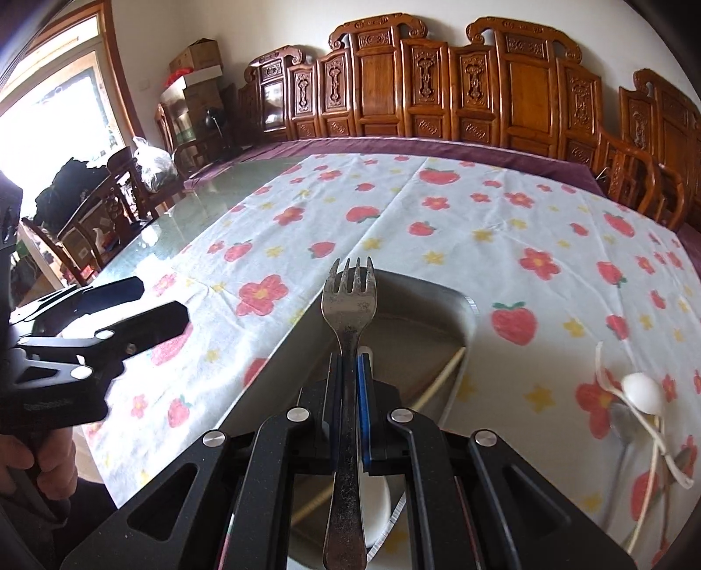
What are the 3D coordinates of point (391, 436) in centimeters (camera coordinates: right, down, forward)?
(1.3, 4.3, 7.4)

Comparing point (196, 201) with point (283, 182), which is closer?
point (283, 182)

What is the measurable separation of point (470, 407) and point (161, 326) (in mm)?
211

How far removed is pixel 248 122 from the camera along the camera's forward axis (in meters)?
1.479

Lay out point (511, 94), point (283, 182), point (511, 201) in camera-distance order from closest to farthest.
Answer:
point (511, 201) → point (283, 182) → point (511, 94)

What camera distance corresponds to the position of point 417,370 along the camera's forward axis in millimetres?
210

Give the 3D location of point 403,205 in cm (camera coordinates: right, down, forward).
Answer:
(8.4, -13.9, 39.5)

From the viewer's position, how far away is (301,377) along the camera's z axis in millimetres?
216

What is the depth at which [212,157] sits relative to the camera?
141.1 centimetres

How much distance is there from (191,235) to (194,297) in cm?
22.2

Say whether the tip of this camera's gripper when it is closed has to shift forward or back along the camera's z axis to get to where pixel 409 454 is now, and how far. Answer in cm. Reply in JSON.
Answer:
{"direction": "back", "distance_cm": 6.3}

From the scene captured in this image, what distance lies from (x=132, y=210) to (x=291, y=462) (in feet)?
5.554

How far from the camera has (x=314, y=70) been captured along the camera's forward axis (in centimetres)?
108.5

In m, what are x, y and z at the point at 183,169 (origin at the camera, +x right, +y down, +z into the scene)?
(-1.018, -0.775, 1.303)

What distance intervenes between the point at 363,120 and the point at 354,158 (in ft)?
2.495

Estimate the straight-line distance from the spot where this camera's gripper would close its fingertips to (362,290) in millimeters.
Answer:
41

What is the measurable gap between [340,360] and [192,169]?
5.782 ft

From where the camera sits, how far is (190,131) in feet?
4.353

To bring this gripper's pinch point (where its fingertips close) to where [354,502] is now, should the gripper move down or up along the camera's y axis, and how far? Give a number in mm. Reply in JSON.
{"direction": "down", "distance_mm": 19}

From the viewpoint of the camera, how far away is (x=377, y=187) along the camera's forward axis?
1.503 ft

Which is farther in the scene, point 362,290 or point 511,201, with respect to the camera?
point 511,201

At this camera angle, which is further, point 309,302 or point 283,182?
point 283,182

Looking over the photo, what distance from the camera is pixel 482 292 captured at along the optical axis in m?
0.255

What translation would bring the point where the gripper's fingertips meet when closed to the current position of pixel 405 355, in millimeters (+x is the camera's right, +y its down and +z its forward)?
(47, 14, 92)

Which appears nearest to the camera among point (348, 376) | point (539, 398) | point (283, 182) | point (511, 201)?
point (348, 376)

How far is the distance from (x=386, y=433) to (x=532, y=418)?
6.52 inches

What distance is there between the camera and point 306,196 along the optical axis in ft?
1.578
